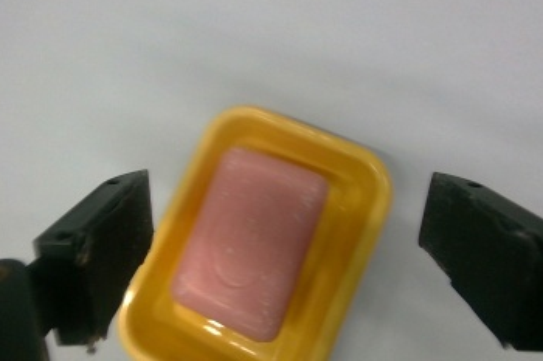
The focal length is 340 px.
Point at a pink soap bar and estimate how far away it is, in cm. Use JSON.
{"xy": [262, 203], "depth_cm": 15.0}
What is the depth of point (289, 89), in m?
0.206
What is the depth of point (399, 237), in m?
0.180
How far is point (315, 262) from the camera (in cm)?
16.8
